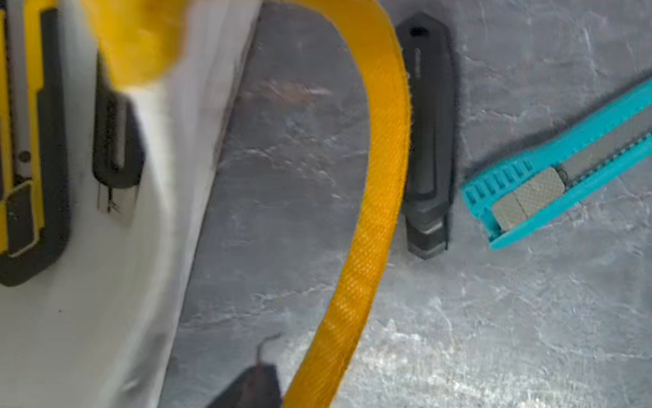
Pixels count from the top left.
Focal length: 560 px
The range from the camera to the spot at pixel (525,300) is 26.8 centimetres.
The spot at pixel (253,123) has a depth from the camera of 30.9 centimetres.
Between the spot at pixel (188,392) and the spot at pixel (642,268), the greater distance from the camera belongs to the spot at pixel (188,392).
